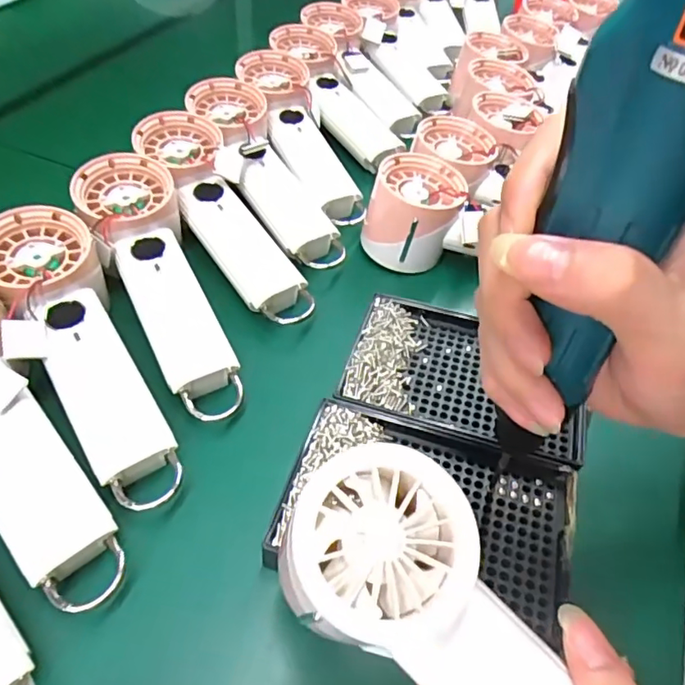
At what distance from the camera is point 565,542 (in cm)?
26.0

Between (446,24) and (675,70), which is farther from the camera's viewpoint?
(446,24)

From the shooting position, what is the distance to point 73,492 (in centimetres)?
26.8

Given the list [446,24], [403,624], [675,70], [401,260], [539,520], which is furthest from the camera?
[446,24]

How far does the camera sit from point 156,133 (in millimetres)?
410

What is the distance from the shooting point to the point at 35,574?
0.803 ft

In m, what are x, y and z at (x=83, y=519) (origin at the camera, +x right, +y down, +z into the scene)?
(-0.120, 0.082, 0.261)

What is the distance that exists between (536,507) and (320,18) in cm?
51.5

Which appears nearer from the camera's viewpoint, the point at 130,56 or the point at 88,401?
the point at 88,401

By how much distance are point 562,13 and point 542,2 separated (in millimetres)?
26

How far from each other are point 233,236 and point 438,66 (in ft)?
1.170

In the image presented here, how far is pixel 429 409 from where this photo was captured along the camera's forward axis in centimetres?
31.7

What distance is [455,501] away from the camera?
0.196 metres

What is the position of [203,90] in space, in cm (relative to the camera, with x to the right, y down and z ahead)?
(-11.1, -20.1, 44.5)

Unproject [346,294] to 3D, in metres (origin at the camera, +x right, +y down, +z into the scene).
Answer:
(0.003, -0.034, 0.398)

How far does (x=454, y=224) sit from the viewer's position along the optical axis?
38.1 cm

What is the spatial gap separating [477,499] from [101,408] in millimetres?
202

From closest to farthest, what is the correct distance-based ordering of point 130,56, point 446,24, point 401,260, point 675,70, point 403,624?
point 675,70
point 403,624
point 401,260
point 446,24
point 130,56

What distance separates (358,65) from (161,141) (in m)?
0.233

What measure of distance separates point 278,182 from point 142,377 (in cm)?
19.0

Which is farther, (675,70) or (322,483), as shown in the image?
(322,483)

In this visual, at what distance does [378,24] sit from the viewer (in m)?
0.577

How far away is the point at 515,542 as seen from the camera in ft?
0.882
